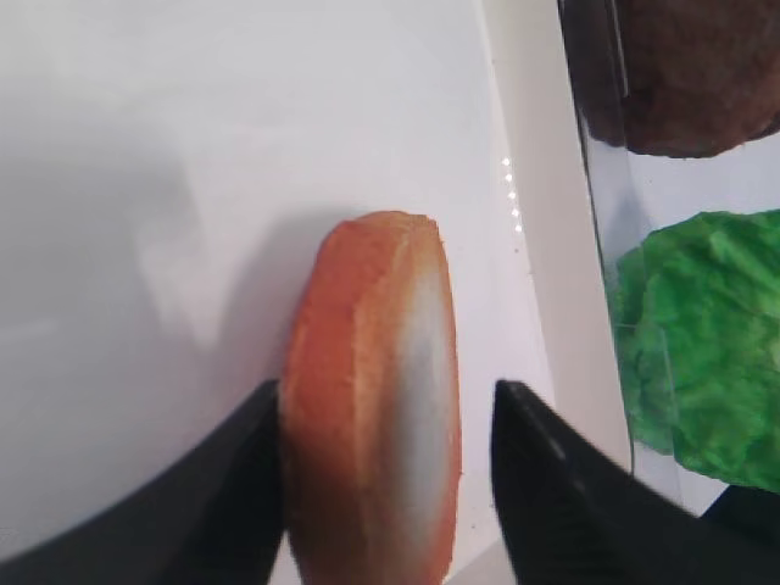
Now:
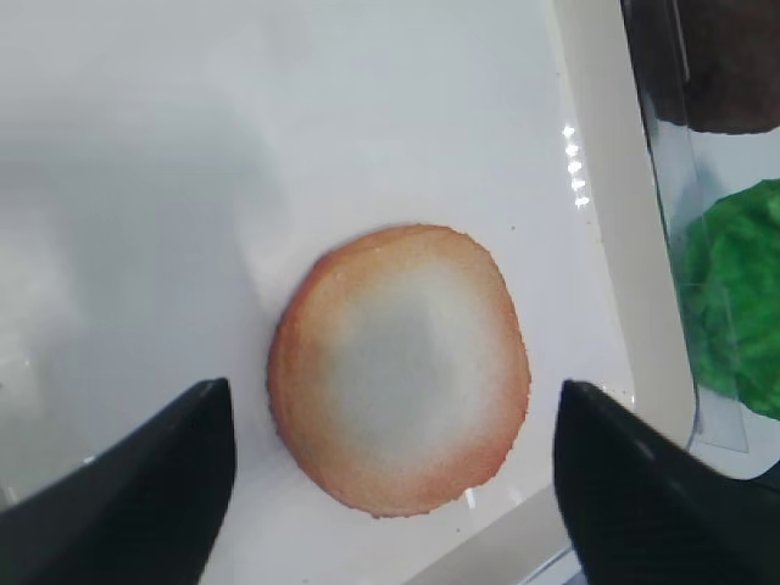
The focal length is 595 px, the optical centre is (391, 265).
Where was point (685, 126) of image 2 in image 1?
[623, 147]
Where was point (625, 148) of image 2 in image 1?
[559, 167]
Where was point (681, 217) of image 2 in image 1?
[612, 250]
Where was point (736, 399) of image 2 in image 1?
[672, 454]
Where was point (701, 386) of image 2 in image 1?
[634, 435]
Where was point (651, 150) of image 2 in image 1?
[588, 170]
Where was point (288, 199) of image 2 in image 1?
[132, 197]
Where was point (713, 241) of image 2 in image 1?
[648, 278]
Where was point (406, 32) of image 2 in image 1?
out of view
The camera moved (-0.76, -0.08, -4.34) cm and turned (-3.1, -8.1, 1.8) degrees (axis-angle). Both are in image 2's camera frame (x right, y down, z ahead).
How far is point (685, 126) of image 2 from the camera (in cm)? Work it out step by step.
Same point in image 1: (623, 147)
Lens distortion: small
Corrected for the turn = (623, 147) rotated by (3.1, 8.1, -1.8) degrees = (725, 94)
Parallax in x = 725 - 685 = 40 px
Pixels from centre = 725 - 391 = 334 px
Depth = (focal length × move right - pixels from centre × move ahead) / parallax = (595 × (-0.76) - 334 × (-4.34)) / 40 = (-452.2 - (-1449.56)) / 40 = 997.36 / 40 = 24.9 cm
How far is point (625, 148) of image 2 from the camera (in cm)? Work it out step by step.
Same point in image 1: (559, 167)
Lens distortion: small
Corrected for the turn = (559, 167) rotated by (3.1, 8.1, -1.8) degrees = (653, 121)
Parallax in x = 653 - 625 = 28 px
Pixels from centre = 653 - 391 = 262 px
Depth = (focal length × move right - pixels from centre × move ahead) / parallax = (595 × (-0.76) - 262 × (-4.34)) / 28 = (-452.2 - (-1137.08)) / 28 = 684.88 / 28 = 24.5 cm
